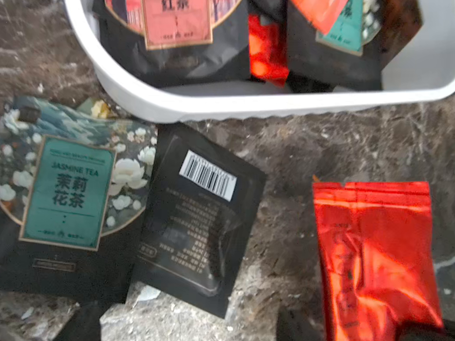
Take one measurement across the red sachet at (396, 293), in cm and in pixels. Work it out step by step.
True size ≈ 4.5 cm
Edges: (324, 300), (437, 290)
Size in the image = √((437 - 324)² + (300 - 290)²) = 113 px
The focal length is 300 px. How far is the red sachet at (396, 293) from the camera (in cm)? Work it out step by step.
Distance from the camera = focal length × true size / size in the image = 300 × 4.5 / 113 = 11.9 cm
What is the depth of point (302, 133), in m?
0.219
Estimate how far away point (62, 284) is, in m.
0.141
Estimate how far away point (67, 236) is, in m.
0.145
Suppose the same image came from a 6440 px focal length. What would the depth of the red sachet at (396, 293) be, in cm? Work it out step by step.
Distance from the camera = focal length × true size / size in the image = 6440 × 4.5 / 113 = 256.5 cm
